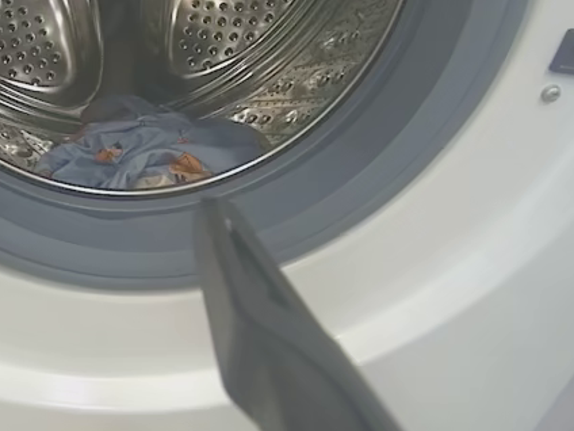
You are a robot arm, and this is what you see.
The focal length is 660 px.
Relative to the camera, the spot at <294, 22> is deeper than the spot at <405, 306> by 10.6 inches.
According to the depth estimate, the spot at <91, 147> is 19.2 inches from the camera.
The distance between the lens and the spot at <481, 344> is 17.2 inches.
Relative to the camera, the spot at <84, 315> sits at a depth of 14.6 inches.
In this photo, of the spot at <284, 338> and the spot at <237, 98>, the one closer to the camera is the spot at <284, 338>.
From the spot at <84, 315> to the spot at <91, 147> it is 6.5 inches.
